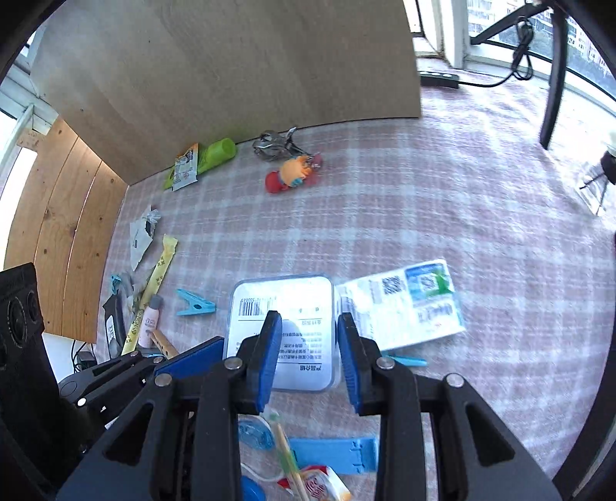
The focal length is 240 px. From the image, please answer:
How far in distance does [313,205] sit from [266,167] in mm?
78

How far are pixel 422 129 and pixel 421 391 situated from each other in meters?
0.217

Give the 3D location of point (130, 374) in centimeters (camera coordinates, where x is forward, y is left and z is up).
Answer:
(9.0, 9.6, -6.4)

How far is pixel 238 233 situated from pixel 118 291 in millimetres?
274

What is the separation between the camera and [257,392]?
0.064 metres

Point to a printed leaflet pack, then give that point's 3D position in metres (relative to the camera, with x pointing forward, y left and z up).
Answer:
(408, 305), at (0.145, -0.066, -0.032)

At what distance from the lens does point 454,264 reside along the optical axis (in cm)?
14.9

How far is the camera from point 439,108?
0.181m

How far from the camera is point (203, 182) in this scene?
0.903 feet

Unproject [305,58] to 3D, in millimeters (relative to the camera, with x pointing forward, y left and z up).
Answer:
(155, 2, 176)

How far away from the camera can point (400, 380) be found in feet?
0.209

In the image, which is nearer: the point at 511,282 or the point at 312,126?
the point at 511,282

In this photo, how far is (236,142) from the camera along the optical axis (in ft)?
0.880

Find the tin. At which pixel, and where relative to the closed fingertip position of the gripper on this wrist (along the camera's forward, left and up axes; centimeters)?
(285, 308), offset (-1.1, 1.3, 1.0)

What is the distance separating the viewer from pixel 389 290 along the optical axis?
15.4 centimetres

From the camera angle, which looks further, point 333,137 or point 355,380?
point 333,137

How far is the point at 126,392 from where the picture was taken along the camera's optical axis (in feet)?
0.262

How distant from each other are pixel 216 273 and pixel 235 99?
0.616 ft

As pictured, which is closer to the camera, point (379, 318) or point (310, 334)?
point (310, 334)
